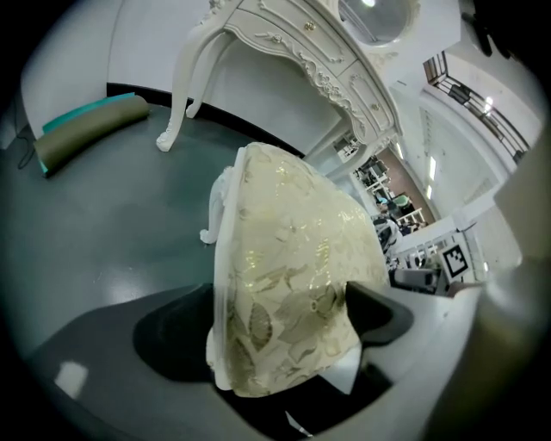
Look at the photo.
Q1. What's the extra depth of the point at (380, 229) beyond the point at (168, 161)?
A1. roughly 56.6cm

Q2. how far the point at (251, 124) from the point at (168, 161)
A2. roughly 61.6cm

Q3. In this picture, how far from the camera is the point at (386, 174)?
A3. roughly 428.2cm

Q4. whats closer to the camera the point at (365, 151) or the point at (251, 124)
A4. the point at (365, 151)

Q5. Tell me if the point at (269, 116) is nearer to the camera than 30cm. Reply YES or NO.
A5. NO

